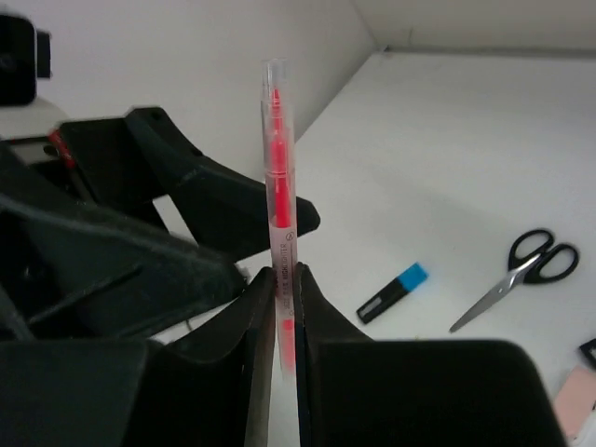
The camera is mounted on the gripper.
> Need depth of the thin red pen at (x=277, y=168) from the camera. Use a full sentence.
The range from the camera to the thin red pen at (x=277, y=168) is 11.8 cm.
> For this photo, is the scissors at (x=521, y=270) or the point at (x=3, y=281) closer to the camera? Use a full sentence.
Between the scissors at (x=521, y=270) and the point at (x=3, y=281), the one more in the foreground is the point at (x=3, y=281).
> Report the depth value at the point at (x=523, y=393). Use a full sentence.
In camera coordinates, the point at (x=523, y=393) has a depth of 3.1 cm.
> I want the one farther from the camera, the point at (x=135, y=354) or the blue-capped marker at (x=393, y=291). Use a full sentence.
Of the point at (x=135, y=354) and the blue-capped marker at (x=393, y=291), the more distant from the viewpoint is the blue-capped marker at (x=393, y=291).
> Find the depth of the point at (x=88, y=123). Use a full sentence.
From the lens, the point at (x=88, y=123) is about 18.3 cm away.
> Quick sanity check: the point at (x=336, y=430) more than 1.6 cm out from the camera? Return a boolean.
true
